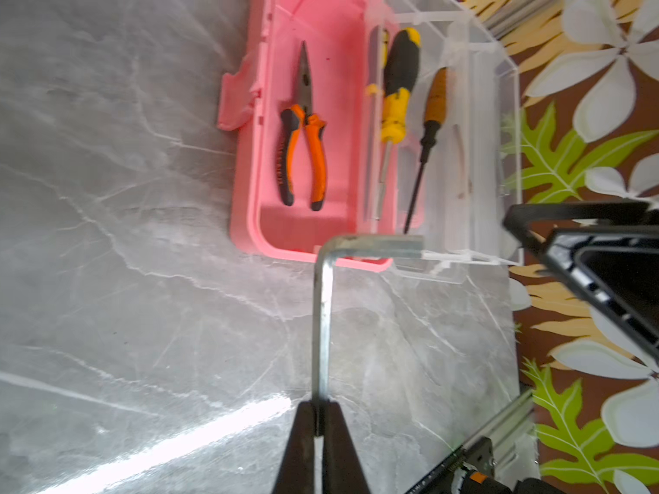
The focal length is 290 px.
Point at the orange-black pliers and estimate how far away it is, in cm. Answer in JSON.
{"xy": [297, 114], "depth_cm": 29.2}
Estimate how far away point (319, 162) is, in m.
0.315
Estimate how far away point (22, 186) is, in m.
0.193
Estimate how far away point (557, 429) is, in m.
0.592
